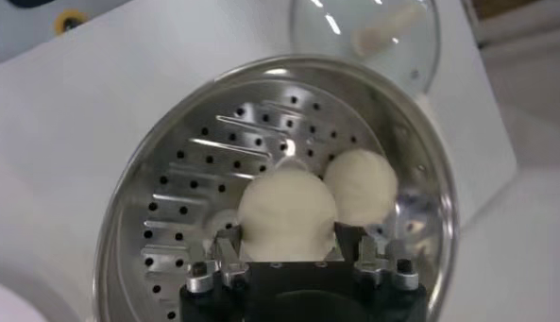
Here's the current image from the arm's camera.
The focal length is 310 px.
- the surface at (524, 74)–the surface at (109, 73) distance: 1242 millimetres
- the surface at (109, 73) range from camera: 367 millimetres
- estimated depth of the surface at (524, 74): 1042 millimetres
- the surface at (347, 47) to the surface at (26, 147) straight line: 443 millimetres
